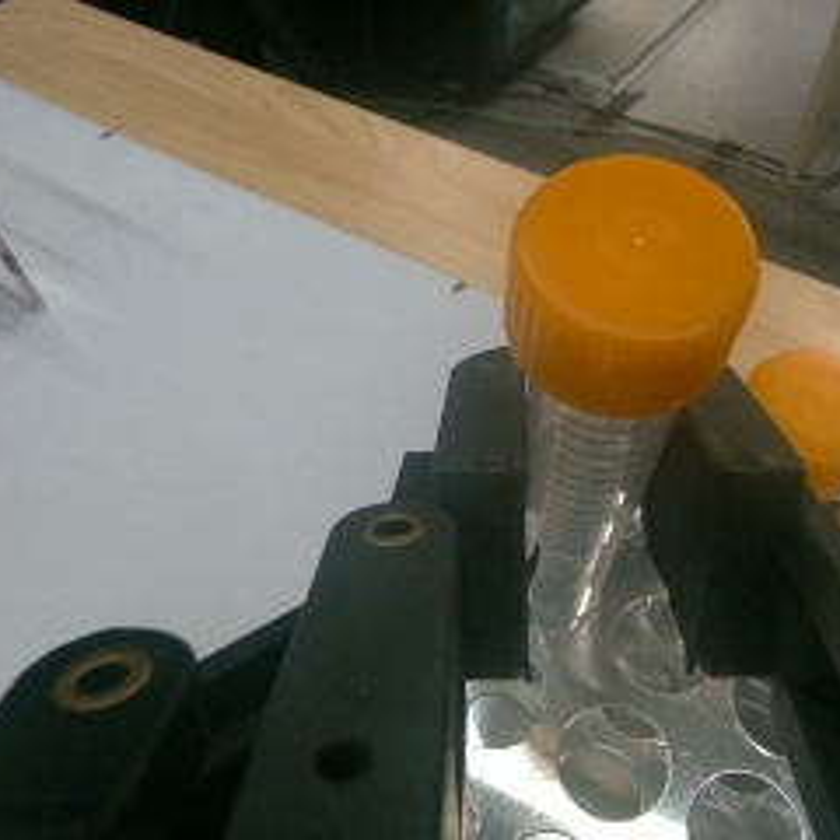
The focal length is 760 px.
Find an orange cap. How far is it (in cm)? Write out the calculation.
Location: (631, 285)
Edge pixels: (597, 409), (659, 161)
Apparent size = √((659 − 597)² + (409 − 161)²) = 256 px
Real size ≈ 2.0 cm
Distance = focal length × real size ÷ apparent size = 760 × 2.0 ÷ 256 = 5.9 cm
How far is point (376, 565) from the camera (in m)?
0.067
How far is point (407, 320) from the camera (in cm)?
29.0
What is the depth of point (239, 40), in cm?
139.3
